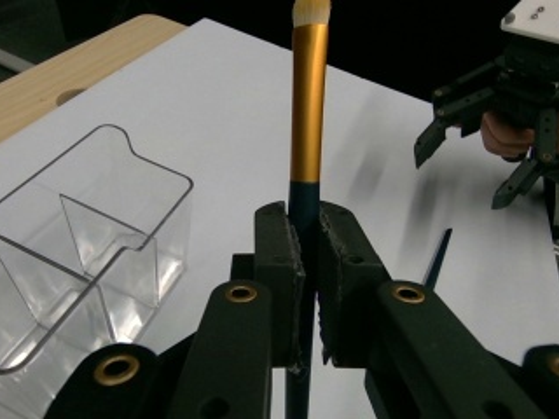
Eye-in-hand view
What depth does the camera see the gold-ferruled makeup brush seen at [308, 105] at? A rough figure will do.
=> 9 centimetres
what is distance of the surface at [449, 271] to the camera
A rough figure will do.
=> 33 centimetres
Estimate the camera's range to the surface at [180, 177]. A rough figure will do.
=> 22 centimetres
